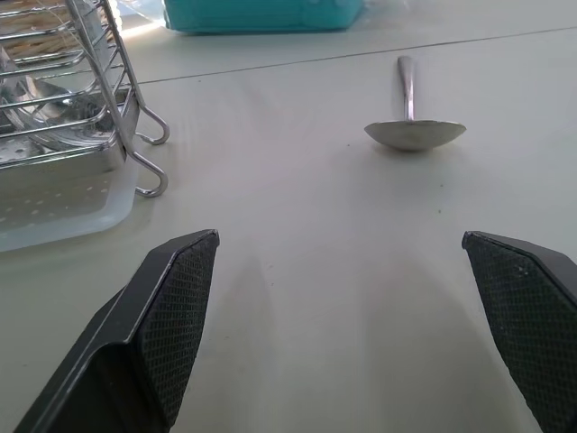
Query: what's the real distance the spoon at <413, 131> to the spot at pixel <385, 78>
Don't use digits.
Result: Four inches.
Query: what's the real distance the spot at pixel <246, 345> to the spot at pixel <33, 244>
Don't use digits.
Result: Four inches.
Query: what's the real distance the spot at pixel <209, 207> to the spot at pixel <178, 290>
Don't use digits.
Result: Three inches.
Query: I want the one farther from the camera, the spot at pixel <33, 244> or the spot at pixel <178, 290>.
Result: The spot at pixel <33, 244>.
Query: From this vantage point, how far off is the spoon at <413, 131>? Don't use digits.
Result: Six inches.
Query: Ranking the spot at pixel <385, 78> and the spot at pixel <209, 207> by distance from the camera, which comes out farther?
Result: The spot at pixel <385, 78>.
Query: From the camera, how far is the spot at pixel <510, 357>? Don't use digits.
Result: Three inches.
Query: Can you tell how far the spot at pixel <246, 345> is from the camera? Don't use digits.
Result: Four inches.
